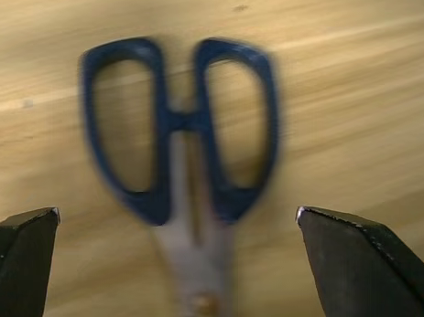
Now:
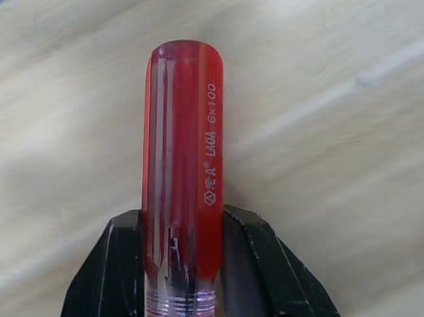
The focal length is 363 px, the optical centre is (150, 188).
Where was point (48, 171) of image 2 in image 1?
out of view
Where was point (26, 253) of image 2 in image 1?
out of view
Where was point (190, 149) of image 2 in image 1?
out of view
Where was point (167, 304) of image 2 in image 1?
out of view
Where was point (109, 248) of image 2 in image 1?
on the gripper
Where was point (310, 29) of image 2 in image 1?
[3, 54]
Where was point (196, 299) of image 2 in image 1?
out of view
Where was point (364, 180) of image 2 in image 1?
[1, 174]
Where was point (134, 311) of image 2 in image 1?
on the gripper
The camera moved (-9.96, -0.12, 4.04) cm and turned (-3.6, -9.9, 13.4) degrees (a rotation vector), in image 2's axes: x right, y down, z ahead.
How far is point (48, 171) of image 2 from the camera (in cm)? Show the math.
Same point in image 1: out of view, so can't triangulate
Depth: about 12.2 cm
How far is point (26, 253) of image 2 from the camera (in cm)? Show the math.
Same point in image 1: out of view, so can't triangulate
Depth: about 11.9 cm
